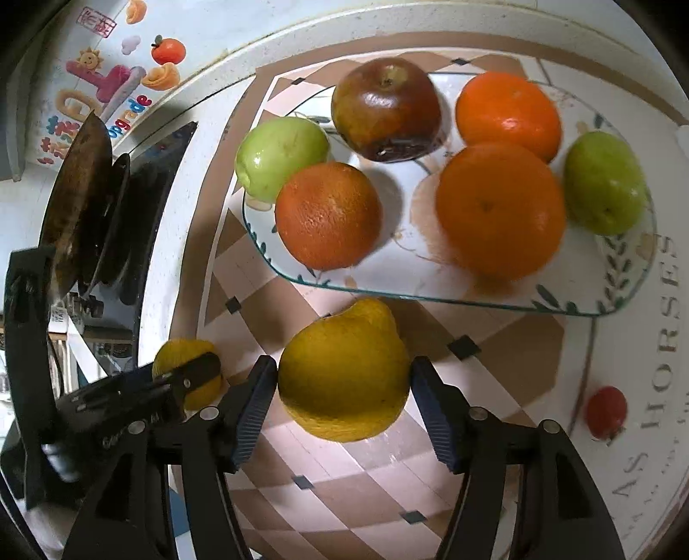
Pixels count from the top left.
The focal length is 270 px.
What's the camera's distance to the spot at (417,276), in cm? about 12.9 cm
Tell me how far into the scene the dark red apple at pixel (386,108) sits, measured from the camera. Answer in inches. about 4.2 in
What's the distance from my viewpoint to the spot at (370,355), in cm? about 8.9 cm
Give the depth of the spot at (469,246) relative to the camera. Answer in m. about 0.096 m
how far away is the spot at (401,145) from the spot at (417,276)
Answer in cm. about 7.1 cm
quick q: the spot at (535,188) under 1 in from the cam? no
